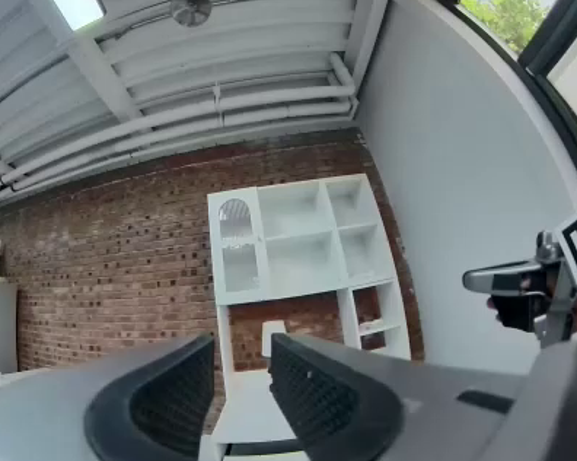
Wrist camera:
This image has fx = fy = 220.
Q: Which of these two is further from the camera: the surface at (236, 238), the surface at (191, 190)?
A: surface at (191, 190)
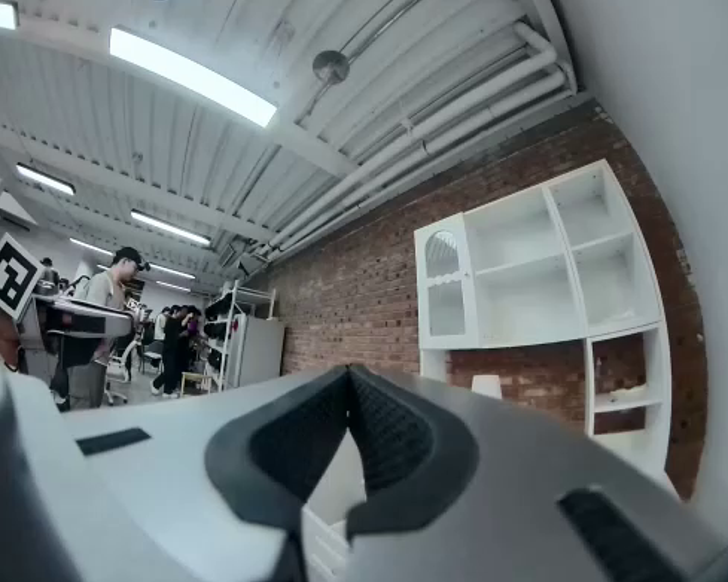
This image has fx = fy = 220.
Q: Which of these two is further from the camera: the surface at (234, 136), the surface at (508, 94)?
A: surface at (234, 136)
